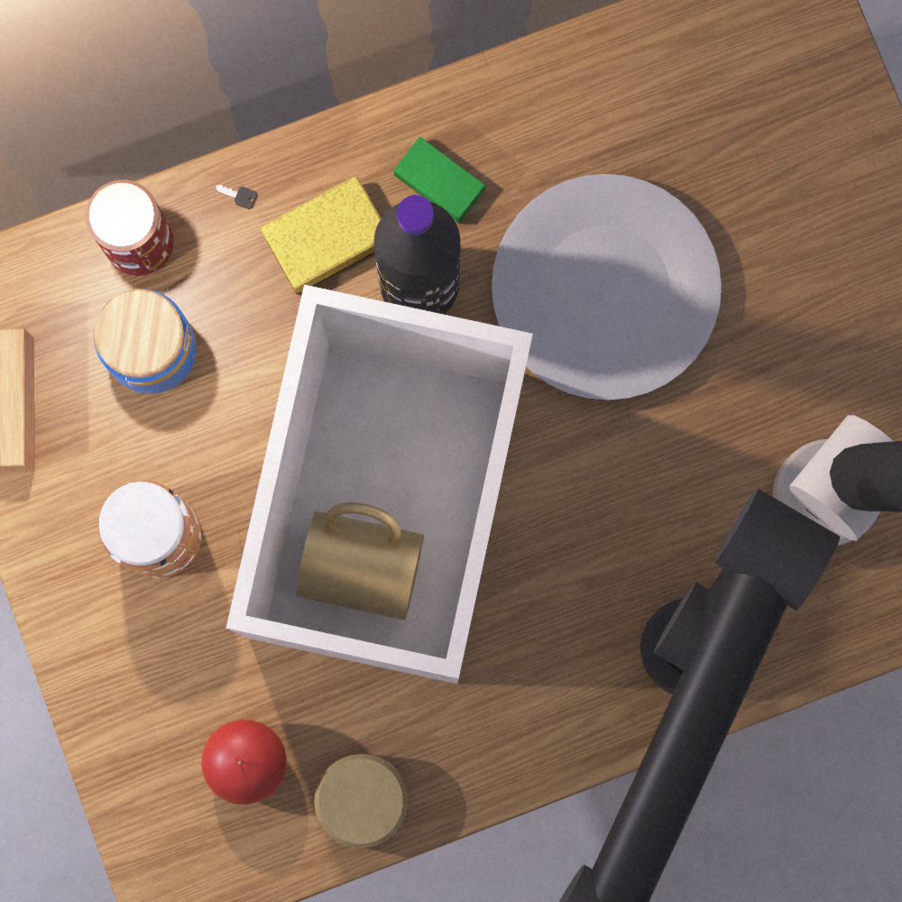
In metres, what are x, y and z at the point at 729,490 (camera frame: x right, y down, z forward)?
(0.262, 0.037, 2.177)

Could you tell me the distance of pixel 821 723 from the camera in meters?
2.774

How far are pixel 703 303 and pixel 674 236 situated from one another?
0.070 metres

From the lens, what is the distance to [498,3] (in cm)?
244.2

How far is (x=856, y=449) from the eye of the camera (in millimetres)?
1960

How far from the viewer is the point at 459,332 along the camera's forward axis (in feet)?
6.468

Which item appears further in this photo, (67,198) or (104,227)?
(67,198)

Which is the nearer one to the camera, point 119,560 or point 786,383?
point 119,560

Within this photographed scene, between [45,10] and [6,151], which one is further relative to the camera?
[6,151]

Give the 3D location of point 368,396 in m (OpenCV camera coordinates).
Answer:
(-0.078, -0.052, 2.184)

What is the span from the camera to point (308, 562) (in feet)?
6.840

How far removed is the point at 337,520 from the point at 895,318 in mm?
566

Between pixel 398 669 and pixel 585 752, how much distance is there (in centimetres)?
19.8

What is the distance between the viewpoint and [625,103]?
2222 mm

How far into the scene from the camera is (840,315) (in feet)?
7.208

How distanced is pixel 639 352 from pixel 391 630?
1.156ft

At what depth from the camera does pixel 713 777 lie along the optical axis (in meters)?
2.766
